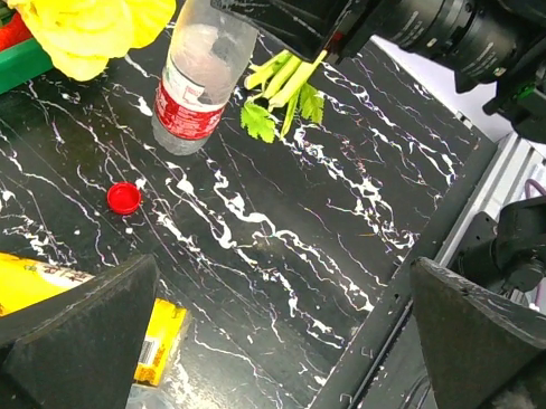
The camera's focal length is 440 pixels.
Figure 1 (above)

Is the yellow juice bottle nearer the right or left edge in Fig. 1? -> left
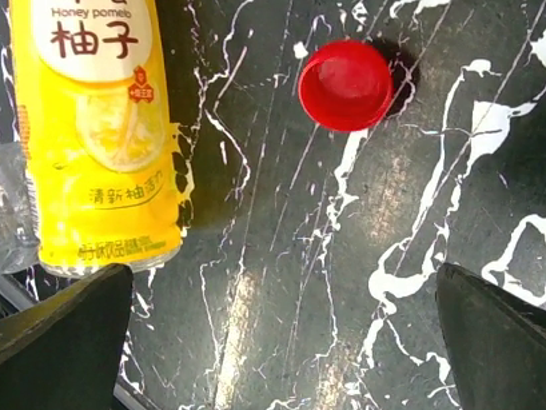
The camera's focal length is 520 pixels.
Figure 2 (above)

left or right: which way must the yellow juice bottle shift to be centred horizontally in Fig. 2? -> right
